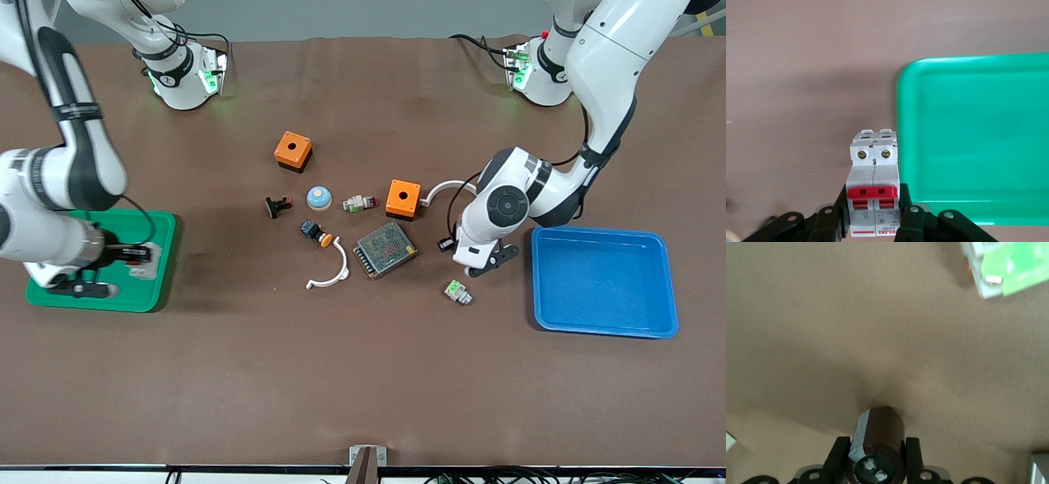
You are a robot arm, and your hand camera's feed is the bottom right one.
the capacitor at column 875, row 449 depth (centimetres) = 13.8
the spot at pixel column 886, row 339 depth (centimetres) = 16.3
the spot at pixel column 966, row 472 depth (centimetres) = 19.3
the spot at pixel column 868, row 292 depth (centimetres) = 15.4
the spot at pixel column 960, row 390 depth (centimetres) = 17.1
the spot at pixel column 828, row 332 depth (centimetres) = 16.4
